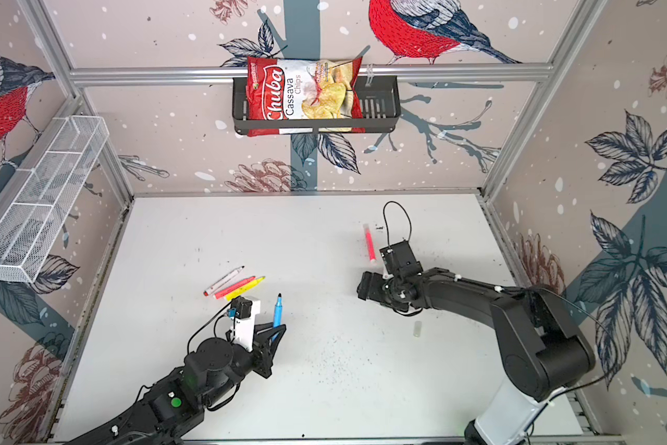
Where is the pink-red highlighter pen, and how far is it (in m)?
(369, 238), 1.126 m
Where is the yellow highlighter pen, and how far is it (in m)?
(246, 288), 1.000 m
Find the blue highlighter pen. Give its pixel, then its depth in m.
(278, 319), 0.747 m
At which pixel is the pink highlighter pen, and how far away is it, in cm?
(218, 296), 99.6 cm
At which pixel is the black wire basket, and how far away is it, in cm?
(381, 97), 96.3 cm
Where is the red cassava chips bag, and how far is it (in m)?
(279, 87), 0.886 m
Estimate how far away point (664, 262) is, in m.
0.67
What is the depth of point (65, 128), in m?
0.90
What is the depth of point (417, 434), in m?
0.79
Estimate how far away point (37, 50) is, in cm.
86.8
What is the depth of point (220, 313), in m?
0.55
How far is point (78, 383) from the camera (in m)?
0.87
